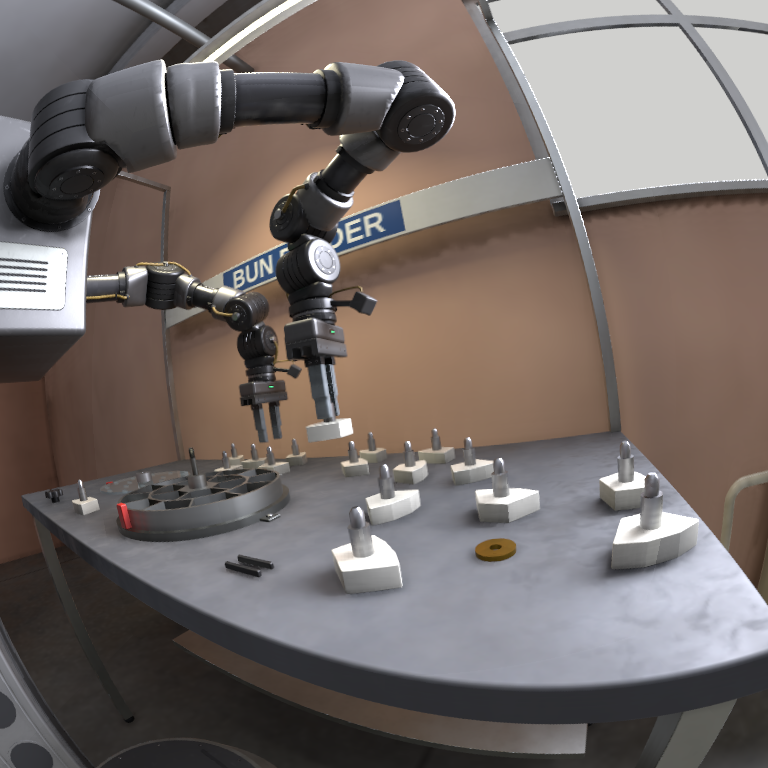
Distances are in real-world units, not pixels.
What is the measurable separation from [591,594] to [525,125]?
1066 millimetres

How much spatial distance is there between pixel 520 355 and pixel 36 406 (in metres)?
3.77

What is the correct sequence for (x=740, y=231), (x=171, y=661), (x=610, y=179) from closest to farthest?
(x=740, y=231), (x=610, y=179), (x=171, y=661)

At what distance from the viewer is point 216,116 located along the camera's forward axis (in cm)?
25.7

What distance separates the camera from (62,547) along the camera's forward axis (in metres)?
2.24

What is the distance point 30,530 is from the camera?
2021 mm

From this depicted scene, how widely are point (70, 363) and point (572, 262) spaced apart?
2.93 meters

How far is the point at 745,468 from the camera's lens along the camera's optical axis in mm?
546

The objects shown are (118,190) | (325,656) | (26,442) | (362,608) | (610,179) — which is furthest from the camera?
(26,442)

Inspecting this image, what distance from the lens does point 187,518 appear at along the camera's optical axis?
0.41 m

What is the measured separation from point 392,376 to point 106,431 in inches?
71.09

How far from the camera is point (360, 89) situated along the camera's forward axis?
30.1cm

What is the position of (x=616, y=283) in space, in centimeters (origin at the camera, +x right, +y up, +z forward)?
(50.3, 21.7, 67.6)

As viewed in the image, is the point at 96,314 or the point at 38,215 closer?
the point at 38,215

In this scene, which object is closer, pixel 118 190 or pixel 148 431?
pixel 148 431

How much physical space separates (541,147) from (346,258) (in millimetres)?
616

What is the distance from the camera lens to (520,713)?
0.421ft

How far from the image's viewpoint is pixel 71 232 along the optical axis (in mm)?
290

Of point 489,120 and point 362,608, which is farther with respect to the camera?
point 489,120

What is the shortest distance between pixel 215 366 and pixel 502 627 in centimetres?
123.3

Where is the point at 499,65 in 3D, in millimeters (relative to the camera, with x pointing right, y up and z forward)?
(349, 964, 795)

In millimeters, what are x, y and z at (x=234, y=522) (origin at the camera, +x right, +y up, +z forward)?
(-194, -179, 433)

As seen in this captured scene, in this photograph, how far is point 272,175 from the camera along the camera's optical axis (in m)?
1.06
